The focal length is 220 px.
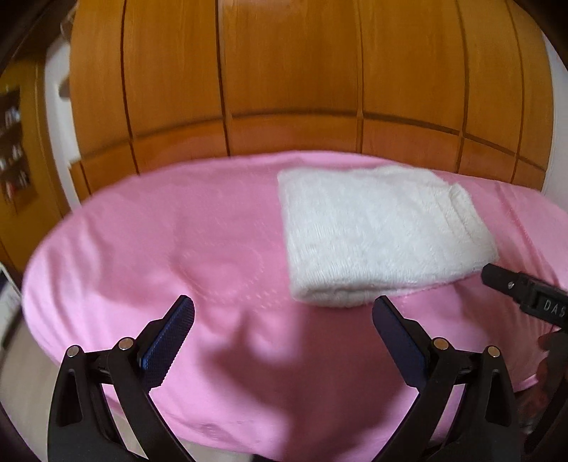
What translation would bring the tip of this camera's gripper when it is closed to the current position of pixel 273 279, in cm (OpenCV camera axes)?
(-1.3, 1.1, 10.2)

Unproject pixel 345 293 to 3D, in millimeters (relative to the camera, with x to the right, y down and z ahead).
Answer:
(53, 49, 179)

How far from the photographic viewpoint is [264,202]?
361 mm

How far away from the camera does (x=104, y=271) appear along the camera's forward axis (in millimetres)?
224

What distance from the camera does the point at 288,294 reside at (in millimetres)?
215

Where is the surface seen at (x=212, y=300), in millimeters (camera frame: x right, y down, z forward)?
(-73, 64, 204)

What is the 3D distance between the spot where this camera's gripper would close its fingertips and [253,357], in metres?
0.08

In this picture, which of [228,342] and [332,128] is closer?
[228,342]

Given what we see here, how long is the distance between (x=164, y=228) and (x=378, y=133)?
540 mm

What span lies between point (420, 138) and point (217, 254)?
1.927 feet

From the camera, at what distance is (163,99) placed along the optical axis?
44.3 cm

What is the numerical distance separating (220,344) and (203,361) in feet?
0.07

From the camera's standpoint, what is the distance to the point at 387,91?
0.41 m

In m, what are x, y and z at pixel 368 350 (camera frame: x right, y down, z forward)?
(0.073, 0.100, 0.162)

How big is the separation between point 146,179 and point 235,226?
1.265 ft

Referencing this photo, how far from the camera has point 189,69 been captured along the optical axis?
0.40 m

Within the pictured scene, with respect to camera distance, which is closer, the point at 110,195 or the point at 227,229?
the point at 227,229

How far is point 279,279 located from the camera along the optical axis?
23.3 cm

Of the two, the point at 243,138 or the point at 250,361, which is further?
the point at 243,138

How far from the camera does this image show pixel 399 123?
0.46 meters

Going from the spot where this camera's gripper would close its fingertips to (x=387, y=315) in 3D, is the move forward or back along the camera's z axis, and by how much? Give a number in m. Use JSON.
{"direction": "back", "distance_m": 0.041}

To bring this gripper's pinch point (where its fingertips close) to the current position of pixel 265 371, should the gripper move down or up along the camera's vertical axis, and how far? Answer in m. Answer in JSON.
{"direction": "down", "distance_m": 0.075}

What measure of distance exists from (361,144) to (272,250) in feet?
1.39

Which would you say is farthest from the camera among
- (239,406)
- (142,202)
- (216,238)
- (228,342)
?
(142,202)

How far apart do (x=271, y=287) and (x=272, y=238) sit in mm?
83

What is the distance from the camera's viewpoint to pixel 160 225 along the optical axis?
31.9cm

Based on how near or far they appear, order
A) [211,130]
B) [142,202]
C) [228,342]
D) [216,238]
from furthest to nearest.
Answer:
[211,130], [142,202], [216,238], [228,342]
